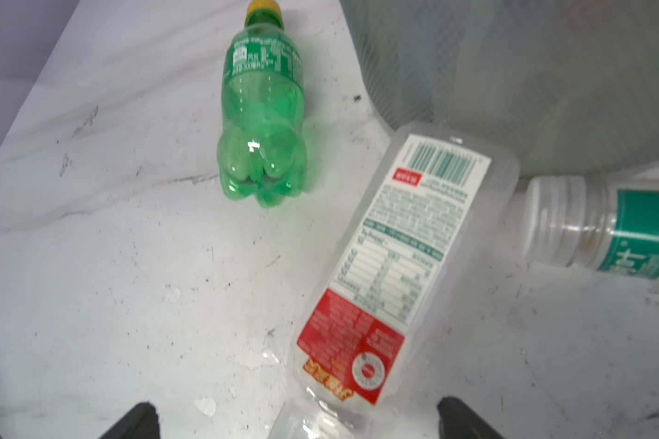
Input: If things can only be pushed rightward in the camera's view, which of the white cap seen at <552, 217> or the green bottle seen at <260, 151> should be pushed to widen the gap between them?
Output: The white cap
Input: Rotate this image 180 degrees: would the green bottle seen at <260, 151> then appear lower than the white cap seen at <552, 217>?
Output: Yes
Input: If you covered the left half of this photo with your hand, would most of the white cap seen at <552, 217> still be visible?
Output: Yes
